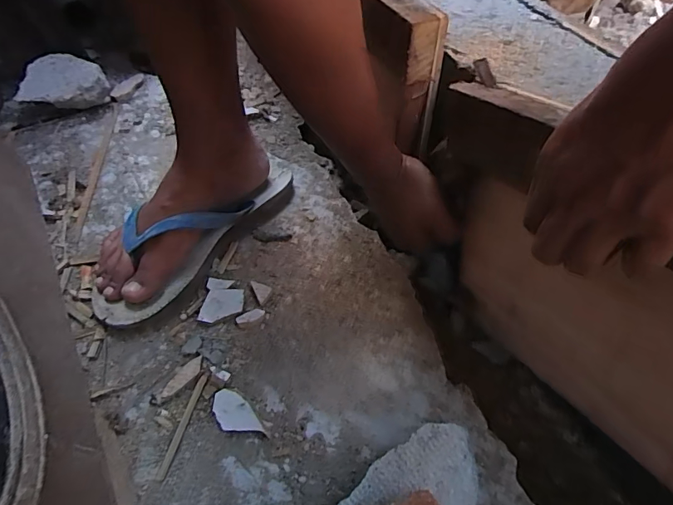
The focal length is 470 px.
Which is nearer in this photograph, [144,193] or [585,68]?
[585,68]

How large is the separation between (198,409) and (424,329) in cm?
21.6

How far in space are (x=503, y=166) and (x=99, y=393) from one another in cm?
37.2

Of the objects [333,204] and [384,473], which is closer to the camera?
[384,473]

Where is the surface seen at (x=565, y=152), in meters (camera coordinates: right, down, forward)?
(0.115, -0.050, 0.236)

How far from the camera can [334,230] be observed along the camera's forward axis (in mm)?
532

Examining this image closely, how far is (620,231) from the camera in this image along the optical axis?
0.227 m

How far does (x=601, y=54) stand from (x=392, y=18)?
0.192 meters

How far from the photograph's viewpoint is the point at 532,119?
0.954 ft

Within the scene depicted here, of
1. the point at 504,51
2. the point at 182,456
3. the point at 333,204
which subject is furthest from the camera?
the point at 333,204

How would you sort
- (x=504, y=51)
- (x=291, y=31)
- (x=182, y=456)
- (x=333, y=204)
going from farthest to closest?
(x=333, y=204) > (x=504, y=51) > (x=182, y=456) > (x=291, y=31)

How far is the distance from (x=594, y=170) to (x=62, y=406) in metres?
0.375

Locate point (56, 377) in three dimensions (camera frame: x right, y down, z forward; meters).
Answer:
(-0.210, 0.094, 0.353)

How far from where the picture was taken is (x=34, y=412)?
0.309 m

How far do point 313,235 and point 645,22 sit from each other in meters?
0.784

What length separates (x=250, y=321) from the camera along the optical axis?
0.449 meters

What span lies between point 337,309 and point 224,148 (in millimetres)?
196

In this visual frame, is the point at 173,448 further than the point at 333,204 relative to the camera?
No

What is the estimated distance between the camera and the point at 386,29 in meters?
0.386

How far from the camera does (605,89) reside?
21.7cm

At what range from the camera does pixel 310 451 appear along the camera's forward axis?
1.240 ft

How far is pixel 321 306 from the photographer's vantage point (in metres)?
0.465

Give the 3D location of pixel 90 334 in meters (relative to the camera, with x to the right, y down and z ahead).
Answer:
(-0.228, 0.076, 0.436)
